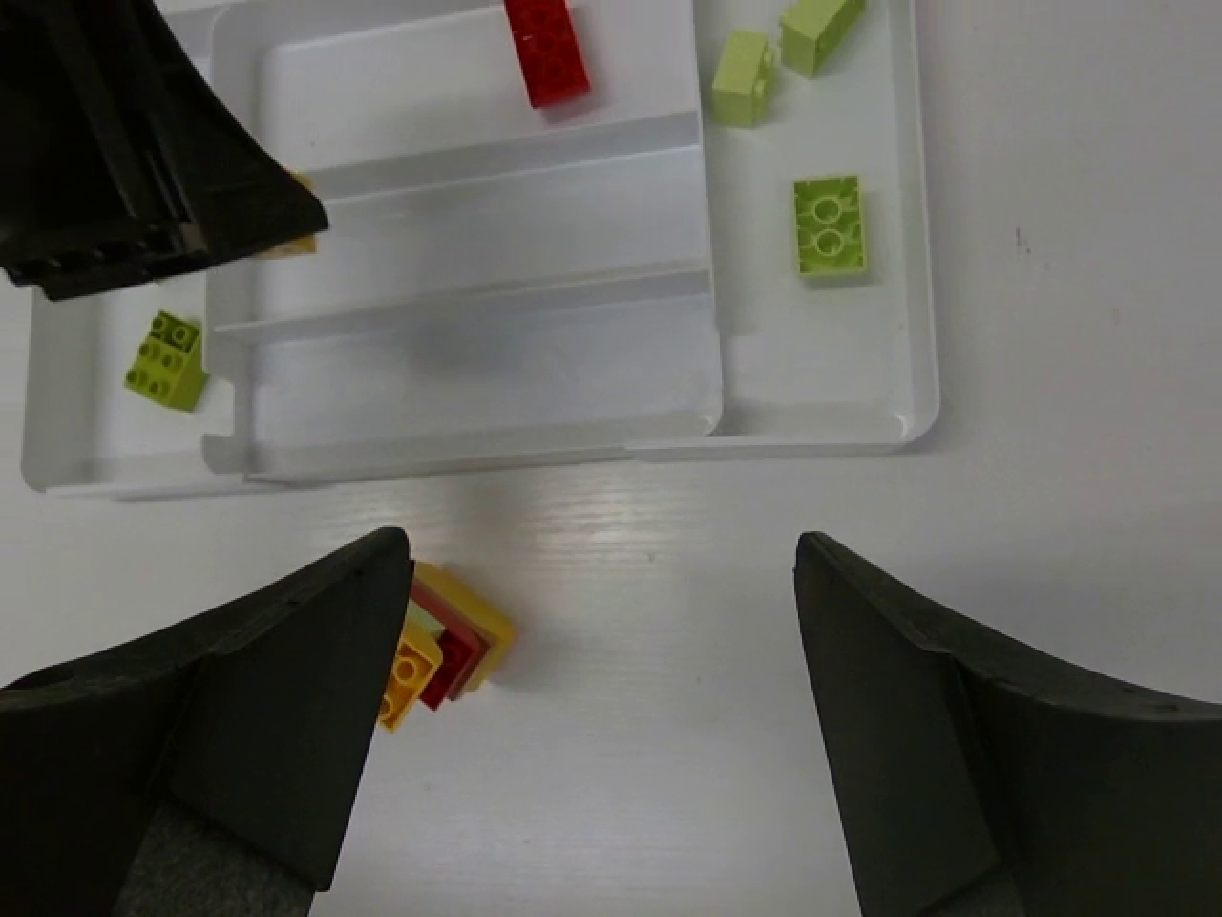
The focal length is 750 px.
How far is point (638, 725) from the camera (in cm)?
35.8
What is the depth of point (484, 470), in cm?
38.5
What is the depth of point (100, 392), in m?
0.432
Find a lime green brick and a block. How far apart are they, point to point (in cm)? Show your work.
Lime green brick: at (167, 373), depth ≈ 40.4 cm
Block: at (745, 81), depth ≈ 35.3 cm
Offset across the image ≈ 33.4 cm
Depth offset = 40.4 − 35.3 = 5.1 cm
Straight-line distance = √(offset across the image² + depth offset²) = √(33.4² + 5.1²) = 33.8 cm
